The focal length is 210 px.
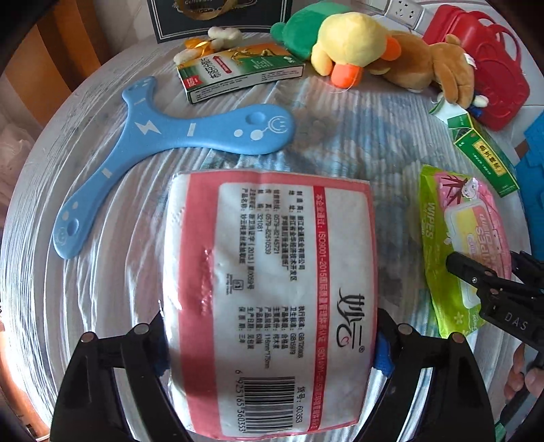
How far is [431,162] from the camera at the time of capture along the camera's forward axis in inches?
7.03

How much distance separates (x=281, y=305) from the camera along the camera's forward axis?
0.07m

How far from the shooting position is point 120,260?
147 millimetres

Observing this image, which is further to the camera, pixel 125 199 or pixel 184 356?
pixel 125 199

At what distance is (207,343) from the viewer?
0.07 m

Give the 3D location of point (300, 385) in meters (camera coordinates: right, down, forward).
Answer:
(0.012, 0.061, 0.065)

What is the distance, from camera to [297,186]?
3.27 inches

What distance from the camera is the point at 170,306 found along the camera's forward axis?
6.9 centimetres

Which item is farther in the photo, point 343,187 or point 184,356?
point 343,187

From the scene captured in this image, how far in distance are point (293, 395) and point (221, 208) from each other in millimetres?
80

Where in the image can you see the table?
(51, 143)

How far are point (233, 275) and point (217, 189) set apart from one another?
0.03 m

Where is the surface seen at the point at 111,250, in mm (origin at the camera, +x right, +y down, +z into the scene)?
(-145, 18, 149)

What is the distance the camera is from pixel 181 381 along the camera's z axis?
0.202 ft

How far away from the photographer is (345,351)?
0.228ft

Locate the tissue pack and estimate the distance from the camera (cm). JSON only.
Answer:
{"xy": [272, 306], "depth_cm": 7.2}

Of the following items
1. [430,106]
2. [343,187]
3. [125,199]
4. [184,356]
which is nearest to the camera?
[184,356]

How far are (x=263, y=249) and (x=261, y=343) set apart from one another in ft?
0.12

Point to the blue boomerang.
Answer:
(163,143)
